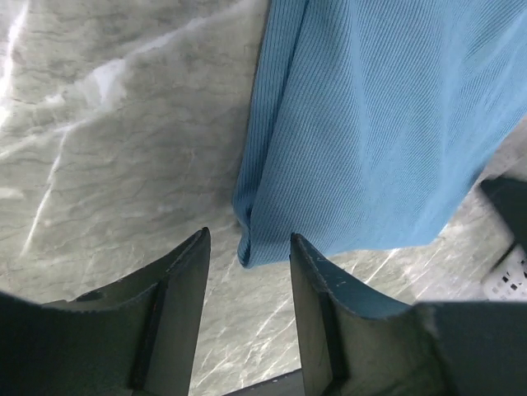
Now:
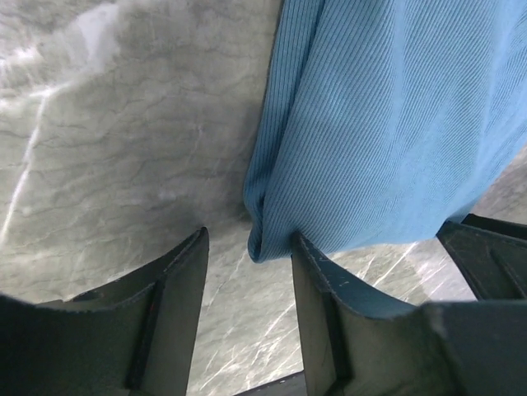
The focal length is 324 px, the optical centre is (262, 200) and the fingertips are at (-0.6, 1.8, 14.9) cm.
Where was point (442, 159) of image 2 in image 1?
[408, 174]
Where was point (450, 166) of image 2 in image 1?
[416, 180]
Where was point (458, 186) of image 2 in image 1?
[426, 198]
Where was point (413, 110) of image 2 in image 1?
[376, 132]
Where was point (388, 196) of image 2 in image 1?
[362, 207]
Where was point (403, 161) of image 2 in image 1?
[373, 175]
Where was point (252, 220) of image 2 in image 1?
[242, 227]
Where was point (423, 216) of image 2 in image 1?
[397, 225]
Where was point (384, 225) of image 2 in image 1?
[360, 233]
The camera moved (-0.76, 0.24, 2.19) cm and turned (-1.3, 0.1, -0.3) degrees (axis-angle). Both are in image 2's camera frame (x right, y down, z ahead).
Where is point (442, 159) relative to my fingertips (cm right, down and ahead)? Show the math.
Same point in image 1: (408, 174)
Lens distortion: small
With the camera's turn undone = (408, 174) rotated by (1.3, -0.1, 0.3) degrees = (408, 167)
Disparity in x = 408 - 442 = -34 px
Pixels from centre = 408 - 262 = 146 px
Depth = (focal length * move right - pixels from centre * move ahead) / disparity = (324 * (-0.76) - 146 * 2.19) / (-34) = (-246.24 - 319.74) / (-34) = -565.98 / (-34) = 16.6 cm
Right of the camera ~ 9.4 cm
Down from the camera ~ -2.1 cm
Offset = (right, down, depth) - fingertips = (9.4, -2.1, 16.6) - (-0.6, 1.8, 14.9) = (10.0, -3.9, 1.7) cm
Between the fingers? no
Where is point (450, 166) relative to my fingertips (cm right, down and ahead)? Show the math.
Same point in image 1: (416, 180)
Lens distortion: small
With the camera's turn undone = (416, 180) rotated by (1.3, -0.1, 0.3) degrees = (416, 173)
Disparity in x = 416 - 450 = -34 px
Pixels from centre = 416 - 262 = 154 px
Depth = (focal length * move right - pixels from centre * move ahead) / disparity = (324 * (-0.76) - 154 * 2.19) / (-34) = (-246.24 - 337.26) / (-34) = -583.5 / (-34) = 17.2 cm
Right of the camera = (x - centre x) * depth / focal length = (450 - 262) * 17.2 / 324 = 10.0 cm
Down from the camera = (y - centre y) * depth / focal length = (166 - 200) * 17.2 / 324 = -1.8 cm
Offset = (right, down, depth) - fingertips = (10.0, -1.8, 17.2) - (-0.6, 1.8, 14.9) = (10.6, -3.6, 2.3) cm
Between the fingers? no
